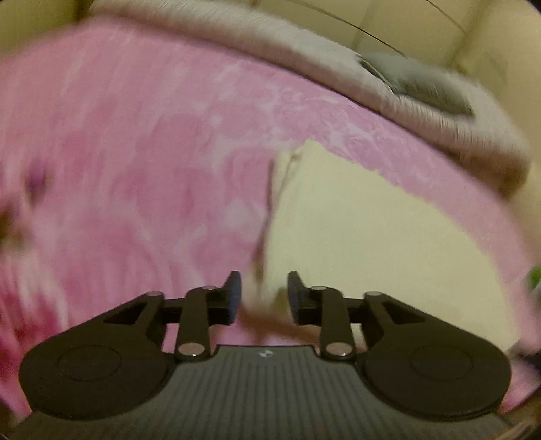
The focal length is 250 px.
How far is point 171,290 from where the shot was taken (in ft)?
0.57

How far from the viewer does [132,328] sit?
0.06 metres

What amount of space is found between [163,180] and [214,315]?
0.630 feet

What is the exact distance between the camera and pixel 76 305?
133mm

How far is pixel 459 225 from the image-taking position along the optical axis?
462 millimetres

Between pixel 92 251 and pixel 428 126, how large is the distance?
92.2 cm

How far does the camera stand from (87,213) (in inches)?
7.21

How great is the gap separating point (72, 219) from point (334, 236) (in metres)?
0.26

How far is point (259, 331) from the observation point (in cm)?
16.9

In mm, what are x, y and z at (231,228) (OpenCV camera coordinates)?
(-34, 12, 234)

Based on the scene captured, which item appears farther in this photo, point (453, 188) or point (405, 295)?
point (453, 188)

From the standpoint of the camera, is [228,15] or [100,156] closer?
[100,156]

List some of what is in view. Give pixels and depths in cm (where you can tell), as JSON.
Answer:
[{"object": "grey pillow", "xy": [419, 85], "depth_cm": 65.5}, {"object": "cream folded garment", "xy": [372, 237]}, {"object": "rolled pale grey quilt", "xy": [304, 47], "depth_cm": 60.3}]

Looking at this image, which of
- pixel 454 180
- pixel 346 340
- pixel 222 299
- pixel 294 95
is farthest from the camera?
pixel 454 180

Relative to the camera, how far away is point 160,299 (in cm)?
8.6

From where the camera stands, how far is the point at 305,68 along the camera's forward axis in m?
0.63

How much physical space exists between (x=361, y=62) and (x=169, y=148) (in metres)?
0.93

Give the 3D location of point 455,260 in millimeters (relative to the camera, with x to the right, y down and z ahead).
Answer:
(317, 76, 325)
